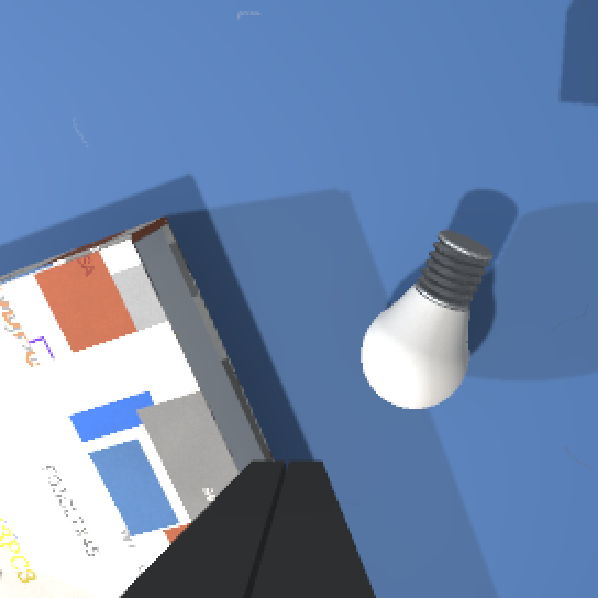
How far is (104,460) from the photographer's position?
0.21 meters

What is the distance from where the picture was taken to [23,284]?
0.665 feet

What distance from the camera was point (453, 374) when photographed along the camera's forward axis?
0.19m

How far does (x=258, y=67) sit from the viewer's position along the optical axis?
19.9 cm

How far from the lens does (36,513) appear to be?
222 mm

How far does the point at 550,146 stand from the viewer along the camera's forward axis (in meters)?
0.19

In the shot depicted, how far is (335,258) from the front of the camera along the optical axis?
8.18 inches

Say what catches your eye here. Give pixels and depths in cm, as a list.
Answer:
- bulb [427,328]: 18.5 cm
